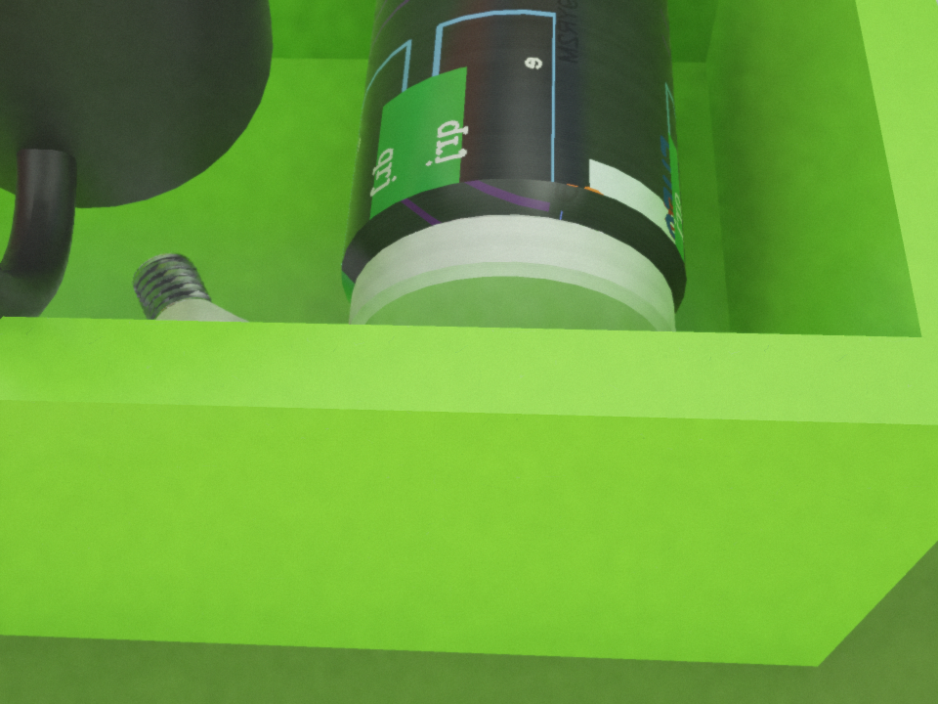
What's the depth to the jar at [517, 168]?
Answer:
I'd estimate 21.4 cm.
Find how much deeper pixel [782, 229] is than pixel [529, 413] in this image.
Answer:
That's about 8.7 cm.
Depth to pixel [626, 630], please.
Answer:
Estimated at 22.6 cm.
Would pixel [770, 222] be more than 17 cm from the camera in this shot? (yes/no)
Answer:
Yes
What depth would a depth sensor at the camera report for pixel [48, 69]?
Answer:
It's roughly 15.7 cm from the lens.
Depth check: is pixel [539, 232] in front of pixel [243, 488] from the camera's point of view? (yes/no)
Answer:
No
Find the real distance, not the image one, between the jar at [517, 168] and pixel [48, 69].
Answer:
Looks like 9.2 cm.
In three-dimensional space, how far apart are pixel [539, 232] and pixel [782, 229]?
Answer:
That's roughly 5.7 cm.
